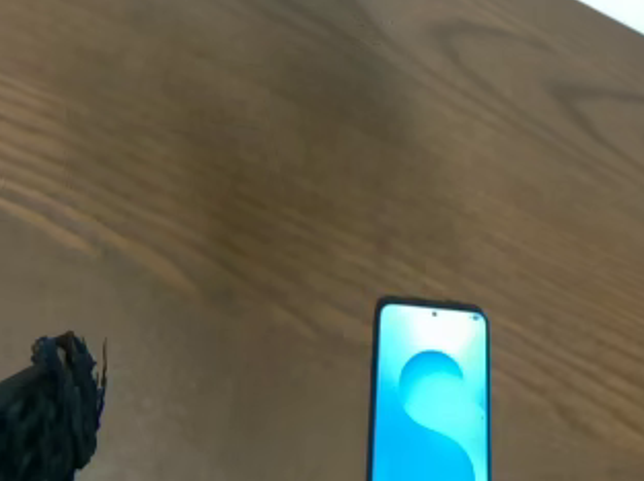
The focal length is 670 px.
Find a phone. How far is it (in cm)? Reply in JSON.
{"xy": [426, 455], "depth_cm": 39.0}
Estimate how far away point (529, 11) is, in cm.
56.4
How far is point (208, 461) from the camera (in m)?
0.356
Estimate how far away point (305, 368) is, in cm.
39.2
